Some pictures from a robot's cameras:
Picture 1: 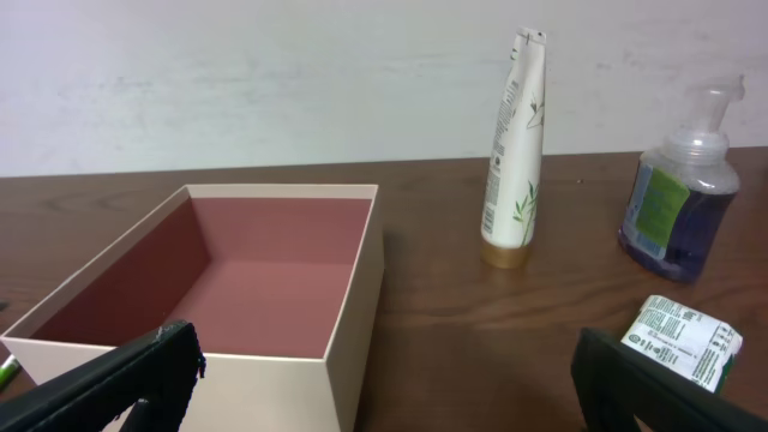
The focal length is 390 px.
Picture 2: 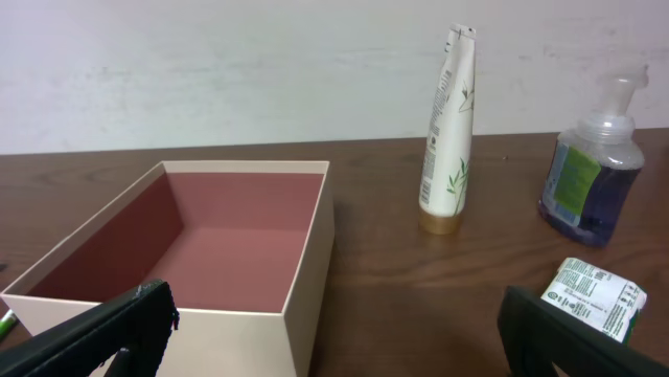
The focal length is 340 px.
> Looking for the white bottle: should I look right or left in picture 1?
right
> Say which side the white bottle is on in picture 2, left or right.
right
